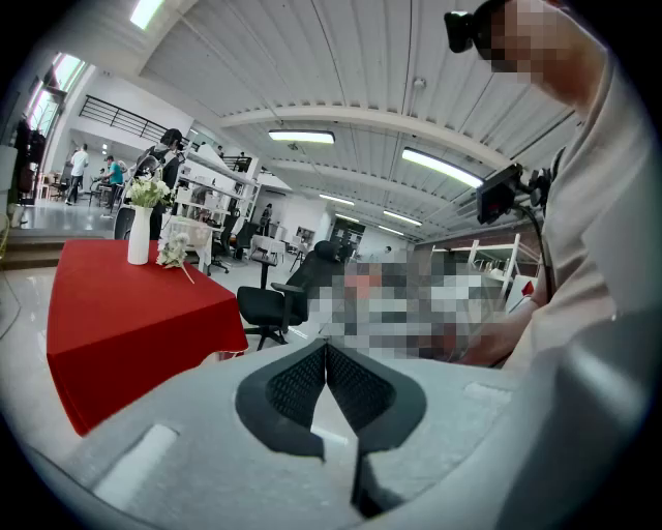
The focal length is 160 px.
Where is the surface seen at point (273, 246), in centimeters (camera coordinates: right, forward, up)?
(-131.9, 374.7, 39.7)

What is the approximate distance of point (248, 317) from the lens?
3.205 ft

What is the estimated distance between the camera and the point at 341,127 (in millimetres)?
2037

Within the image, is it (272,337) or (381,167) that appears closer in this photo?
(272,337)

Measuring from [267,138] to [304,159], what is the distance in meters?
1.099

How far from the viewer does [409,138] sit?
5.824 feet

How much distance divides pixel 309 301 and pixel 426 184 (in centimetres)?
340.8

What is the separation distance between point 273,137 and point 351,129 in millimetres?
1312

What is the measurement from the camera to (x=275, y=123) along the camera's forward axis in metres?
2.252

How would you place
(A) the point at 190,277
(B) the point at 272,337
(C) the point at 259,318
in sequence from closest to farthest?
1. (A) the point at 190,277
2. (C) the point at 259,318
3. (B) the point at 272,337

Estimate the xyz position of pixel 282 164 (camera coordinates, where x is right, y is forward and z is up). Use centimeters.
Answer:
(-124.6, 392.1, 280.0)

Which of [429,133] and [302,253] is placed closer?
[429,133]

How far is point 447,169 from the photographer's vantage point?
5.330ft

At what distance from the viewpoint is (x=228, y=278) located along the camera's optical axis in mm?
2326

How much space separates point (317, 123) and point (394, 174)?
1.893m

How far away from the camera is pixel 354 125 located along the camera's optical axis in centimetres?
191.0

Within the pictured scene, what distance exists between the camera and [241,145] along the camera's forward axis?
297.5 cm

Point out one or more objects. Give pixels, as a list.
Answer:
- vase [139, 234]
